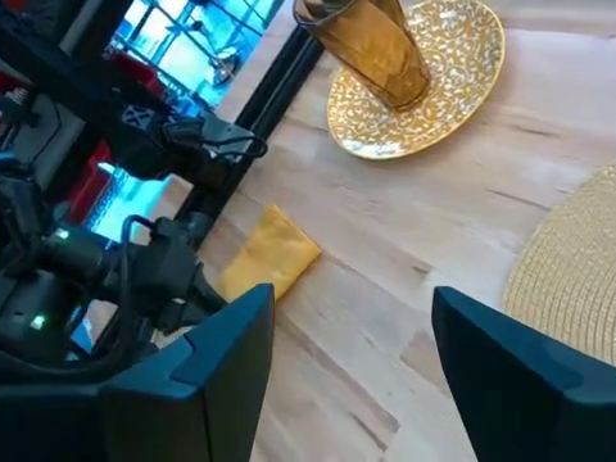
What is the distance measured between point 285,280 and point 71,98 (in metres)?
0.322

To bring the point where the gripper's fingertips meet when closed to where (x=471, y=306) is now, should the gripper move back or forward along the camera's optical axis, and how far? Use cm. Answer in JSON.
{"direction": "back", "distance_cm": 2.0}

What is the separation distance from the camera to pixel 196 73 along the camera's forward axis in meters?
2.880

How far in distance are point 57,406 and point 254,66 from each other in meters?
0.751

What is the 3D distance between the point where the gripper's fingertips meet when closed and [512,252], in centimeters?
28.9

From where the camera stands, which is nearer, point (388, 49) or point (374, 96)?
point (388, 49)

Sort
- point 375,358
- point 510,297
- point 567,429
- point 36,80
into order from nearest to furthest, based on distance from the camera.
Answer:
point 567,429
point 510,297
point 375,358
point 36,80

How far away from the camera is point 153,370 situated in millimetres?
63

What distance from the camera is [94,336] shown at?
707 mm

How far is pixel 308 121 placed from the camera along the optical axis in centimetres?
58.3

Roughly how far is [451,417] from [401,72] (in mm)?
329

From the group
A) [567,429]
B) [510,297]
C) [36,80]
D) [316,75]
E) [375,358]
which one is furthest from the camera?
[316,75]

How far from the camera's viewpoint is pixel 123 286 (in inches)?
14.88

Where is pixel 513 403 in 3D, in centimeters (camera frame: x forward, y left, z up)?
(6.9, -3.5, -2.9)

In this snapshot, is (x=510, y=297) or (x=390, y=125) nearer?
(x=510, y=297)

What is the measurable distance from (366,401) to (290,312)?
0.135m

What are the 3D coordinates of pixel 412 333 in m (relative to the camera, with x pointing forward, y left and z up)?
(0.375, -0.095, -0.092)

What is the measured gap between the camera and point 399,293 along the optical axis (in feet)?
1.302

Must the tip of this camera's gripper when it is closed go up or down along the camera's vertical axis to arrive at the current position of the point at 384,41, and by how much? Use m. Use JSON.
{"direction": "up", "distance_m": 0.199}

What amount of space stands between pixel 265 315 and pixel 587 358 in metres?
0.059

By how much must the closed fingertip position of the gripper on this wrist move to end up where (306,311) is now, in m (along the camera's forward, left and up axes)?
(0.349, 0.015, -0.069)

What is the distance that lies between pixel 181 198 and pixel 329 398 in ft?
1.441

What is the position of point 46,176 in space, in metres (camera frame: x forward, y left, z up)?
(0.792, 0.494, 0.103)

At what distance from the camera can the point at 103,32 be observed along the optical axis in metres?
0.793

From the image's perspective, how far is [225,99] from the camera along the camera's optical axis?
0.738 meters

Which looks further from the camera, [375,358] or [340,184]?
[340,184]

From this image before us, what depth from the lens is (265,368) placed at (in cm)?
9.3
